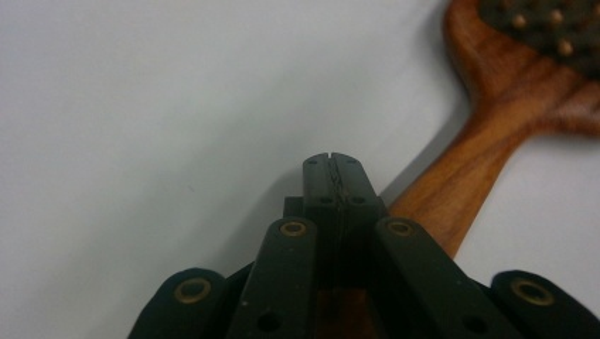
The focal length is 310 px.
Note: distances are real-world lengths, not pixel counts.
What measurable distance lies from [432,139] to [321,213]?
6.3 cm

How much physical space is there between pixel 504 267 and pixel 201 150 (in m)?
0.117

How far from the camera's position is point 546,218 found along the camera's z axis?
0.104 metres

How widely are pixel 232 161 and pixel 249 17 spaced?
0.066 metres

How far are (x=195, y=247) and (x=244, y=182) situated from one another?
0.097 feet

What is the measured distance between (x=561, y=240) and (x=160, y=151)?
0.149 m

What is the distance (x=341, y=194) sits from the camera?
0.080 metres

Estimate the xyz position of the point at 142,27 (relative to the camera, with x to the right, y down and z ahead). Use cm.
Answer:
(-7.2, -6.5, 14.0)

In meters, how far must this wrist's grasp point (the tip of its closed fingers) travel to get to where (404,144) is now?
0.034

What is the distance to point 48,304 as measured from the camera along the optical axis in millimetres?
113

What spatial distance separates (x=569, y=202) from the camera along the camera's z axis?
4.12 inches

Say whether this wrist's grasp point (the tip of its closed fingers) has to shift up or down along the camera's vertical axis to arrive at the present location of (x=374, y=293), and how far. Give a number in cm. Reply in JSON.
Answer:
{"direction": "down", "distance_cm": 2.2}

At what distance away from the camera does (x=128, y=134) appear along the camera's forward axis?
0.127 m

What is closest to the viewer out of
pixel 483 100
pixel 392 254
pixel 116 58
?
pixel 392 254

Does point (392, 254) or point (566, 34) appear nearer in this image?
point (392, 254)

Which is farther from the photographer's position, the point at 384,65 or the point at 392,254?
the point at 384,65

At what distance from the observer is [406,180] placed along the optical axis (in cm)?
11.0

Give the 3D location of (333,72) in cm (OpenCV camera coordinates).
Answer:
(1.3, -4.0, 12.5)

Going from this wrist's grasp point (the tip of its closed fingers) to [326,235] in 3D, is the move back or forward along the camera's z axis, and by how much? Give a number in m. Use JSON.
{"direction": "back", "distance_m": 0.037}

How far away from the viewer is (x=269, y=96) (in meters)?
0.125

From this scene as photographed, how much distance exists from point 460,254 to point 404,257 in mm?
42

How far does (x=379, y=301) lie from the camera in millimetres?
70

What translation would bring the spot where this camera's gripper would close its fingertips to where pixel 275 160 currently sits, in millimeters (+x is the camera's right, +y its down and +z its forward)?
(-19, -11, 4)

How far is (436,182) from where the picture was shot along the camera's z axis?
0.296 ft

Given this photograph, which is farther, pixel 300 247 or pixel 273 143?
pixel 273 143

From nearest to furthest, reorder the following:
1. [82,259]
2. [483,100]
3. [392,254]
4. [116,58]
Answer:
[392,254], [483,100], [82,259], [116,58]

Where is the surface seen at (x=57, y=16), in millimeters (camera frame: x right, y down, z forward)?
(-116, -74, 146)
